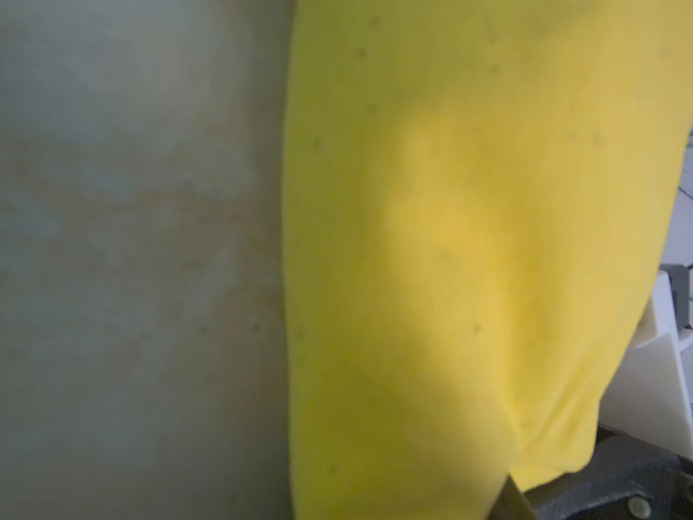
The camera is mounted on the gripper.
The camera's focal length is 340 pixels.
Distance from camera: which is greater, point x=587, y=503 or point x=183, y=186? Reply in plain English.

Point x=587, y=503.

How far away from the viewer does point x=210, y=63 sit? A rough figure will do. Reply in plain English.

Depth: 0.07 m.

Which is the more faraway one, point x=27, y=102 or point x=605, y=490? Reply in plain English.

That would be point x=605, y=490.

For this image, determine the depth of point x=248, y=357. A rough figure will do. Reply in plain English.

I'd say 0.08 m.

